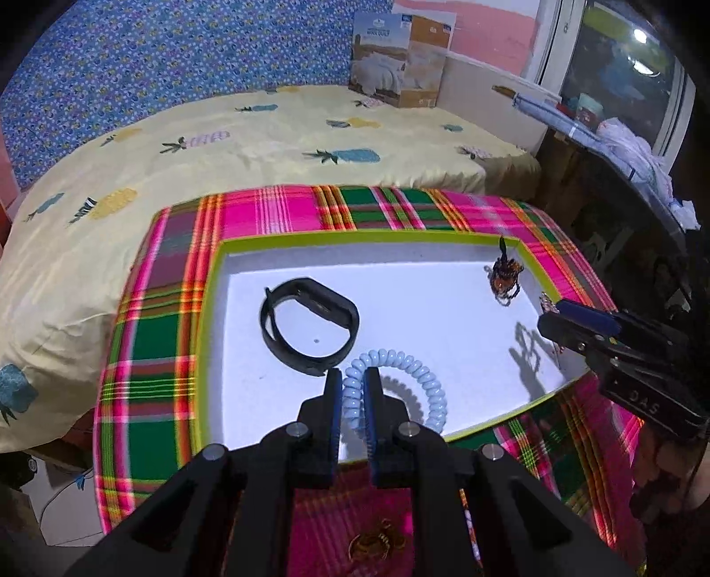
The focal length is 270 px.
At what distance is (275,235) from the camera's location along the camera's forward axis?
18.6 centimetres

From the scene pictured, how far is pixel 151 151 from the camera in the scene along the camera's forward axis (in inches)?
19.67

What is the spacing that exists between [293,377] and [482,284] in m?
0.182

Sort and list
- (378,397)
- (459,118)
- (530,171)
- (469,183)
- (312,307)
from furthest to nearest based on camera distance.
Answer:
(459,118)
(530,171)
(469,183)
(312,307)
(378,397)

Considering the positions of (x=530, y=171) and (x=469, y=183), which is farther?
(x=530, y=171)

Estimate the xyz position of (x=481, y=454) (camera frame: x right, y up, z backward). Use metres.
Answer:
(0.037, -0.042, -0.063)

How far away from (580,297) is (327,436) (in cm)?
34.7

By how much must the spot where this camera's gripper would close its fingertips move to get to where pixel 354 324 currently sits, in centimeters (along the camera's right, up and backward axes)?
(0.3, 2.3, -3.8)

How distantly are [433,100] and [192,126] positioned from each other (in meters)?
1.154

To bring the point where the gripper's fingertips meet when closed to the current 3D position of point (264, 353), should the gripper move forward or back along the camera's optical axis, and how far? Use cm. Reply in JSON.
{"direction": "forward", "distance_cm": 3.3}

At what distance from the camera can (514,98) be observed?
1.293 ft

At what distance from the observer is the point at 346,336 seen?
179 mm

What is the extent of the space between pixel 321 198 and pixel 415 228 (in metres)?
0.104

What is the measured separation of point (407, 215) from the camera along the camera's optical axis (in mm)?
278

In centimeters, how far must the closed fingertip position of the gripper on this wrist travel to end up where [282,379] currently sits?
4.8

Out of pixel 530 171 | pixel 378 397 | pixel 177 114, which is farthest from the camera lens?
pixel 530 171

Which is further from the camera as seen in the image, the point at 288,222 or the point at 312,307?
the point at 288,222

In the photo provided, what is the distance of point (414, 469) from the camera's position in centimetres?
6.4

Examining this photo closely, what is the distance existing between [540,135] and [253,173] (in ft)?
3.914

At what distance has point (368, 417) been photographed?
0.087m

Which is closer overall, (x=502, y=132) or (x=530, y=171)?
(x=530, y=171)

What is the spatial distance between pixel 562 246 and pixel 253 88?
130.5cm

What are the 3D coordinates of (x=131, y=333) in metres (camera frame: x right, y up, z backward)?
(-0.160, -0.021, -0.150)

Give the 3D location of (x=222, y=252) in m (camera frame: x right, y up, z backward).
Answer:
(-0.092, 0.037, -0.177)

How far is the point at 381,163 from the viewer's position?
53.0 centimetres

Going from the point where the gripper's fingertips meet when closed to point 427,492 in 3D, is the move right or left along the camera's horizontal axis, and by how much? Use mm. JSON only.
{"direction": "right", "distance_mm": 19}

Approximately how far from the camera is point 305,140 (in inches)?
22.70
